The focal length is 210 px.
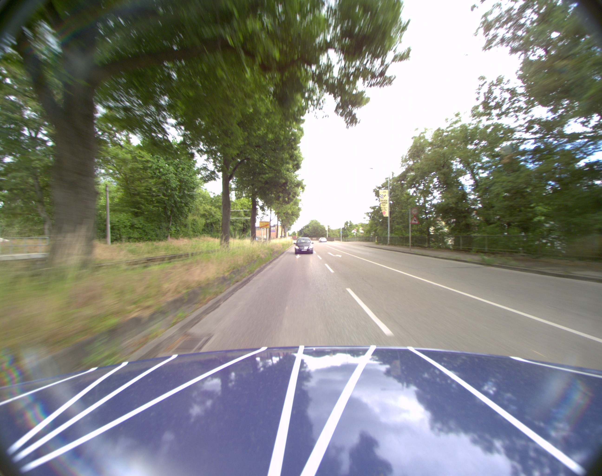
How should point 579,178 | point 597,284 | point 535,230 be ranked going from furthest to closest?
point 535,230 → point 579,178 → point 597,284

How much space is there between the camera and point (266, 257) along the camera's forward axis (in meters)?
13.3

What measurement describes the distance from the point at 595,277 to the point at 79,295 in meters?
13.2

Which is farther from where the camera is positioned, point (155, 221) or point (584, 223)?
point (155, 221)

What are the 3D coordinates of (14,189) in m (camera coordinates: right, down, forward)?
(-18.43, -3.25, 13.52)

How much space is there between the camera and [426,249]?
64.0ft

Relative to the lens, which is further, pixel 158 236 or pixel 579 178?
pixel 158 236

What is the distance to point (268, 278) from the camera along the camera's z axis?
8.95m

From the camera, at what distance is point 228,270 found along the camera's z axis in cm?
746

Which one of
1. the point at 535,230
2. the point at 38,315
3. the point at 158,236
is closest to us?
the point at 38,315

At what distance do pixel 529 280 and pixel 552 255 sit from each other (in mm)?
5994

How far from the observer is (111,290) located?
12.0 ft

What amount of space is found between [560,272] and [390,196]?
24.9 metres

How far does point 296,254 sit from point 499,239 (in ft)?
48.8

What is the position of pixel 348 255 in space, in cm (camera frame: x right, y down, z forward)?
(408, 128, 1839)

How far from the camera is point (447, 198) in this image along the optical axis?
48.3 ft

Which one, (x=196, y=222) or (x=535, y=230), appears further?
(x=196, y=222)

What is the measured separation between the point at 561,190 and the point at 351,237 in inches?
2116

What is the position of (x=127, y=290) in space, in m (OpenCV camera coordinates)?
(-3.05, 0.87, 3.70)

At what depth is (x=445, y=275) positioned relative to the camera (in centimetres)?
846

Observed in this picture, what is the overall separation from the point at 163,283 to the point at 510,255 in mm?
16388

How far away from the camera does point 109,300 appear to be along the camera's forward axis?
3.33 metres

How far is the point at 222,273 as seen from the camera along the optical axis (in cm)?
673
